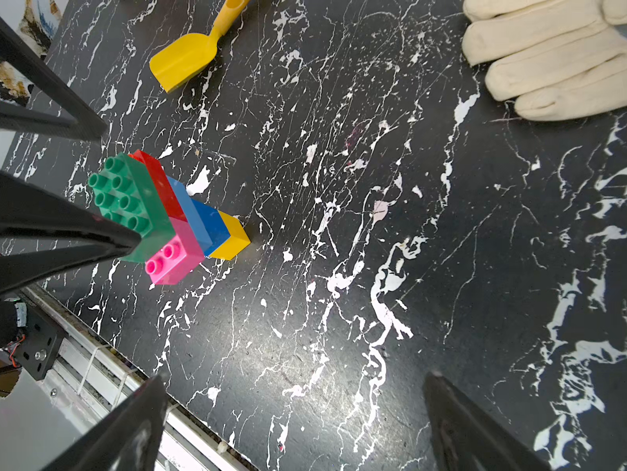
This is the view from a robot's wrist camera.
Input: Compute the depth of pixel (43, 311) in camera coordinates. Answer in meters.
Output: 0.361
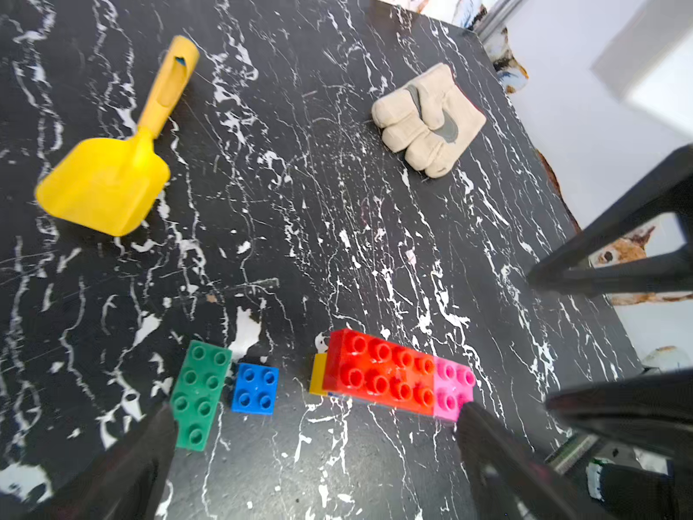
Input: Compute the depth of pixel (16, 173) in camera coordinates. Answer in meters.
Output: 0.193
